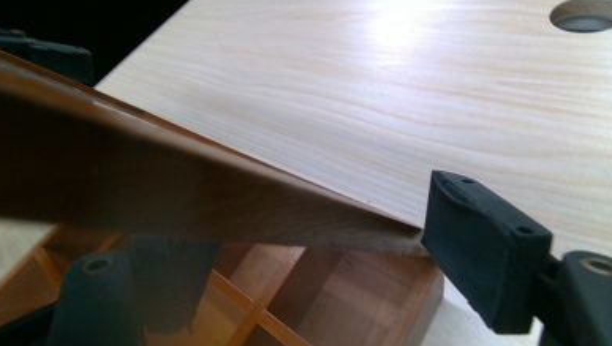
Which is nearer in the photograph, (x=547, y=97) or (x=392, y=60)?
(x=547, y=97)

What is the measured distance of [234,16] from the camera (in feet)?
1.607

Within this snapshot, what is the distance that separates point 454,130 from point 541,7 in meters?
0.154

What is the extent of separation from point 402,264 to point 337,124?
137 mm

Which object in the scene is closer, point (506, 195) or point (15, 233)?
point (506, 195)

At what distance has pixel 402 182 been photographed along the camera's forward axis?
0.813 feet

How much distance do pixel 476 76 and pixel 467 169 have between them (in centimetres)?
9.3

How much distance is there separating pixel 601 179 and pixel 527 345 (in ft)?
0.360

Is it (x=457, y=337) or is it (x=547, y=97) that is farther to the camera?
(x=547, y=97)

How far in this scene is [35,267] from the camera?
0.248 meters

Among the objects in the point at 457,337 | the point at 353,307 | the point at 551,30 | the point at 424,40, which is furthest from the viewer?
the point at 424,40

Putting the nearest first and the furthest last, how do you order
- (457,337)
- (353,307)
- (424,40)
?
(457,337) → (353,307) → (424,40)

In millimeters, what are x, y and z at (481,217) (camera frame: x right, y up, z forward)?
(39, -10, 78)

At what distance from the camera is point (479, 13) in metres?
0.326

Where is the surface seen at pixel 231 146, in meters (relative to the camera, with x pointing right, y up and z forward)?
(-0.071, 0.026, 0.327)

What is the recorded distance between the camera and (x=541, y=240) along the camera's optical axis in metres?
0.069

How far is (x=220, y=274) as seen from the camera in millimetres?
246

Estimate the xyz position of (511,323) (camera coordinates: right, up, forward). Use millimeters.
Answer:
(45, -33, 76)

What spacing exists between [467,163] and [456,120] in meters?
0.040

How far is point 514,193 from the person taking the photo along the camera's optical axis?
21.8 centimetres

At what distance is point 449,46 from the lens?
1.026ft

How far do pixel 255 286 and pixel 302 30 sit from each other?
305mm

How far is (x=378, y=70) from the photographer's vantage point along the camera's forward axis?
325 millimetres
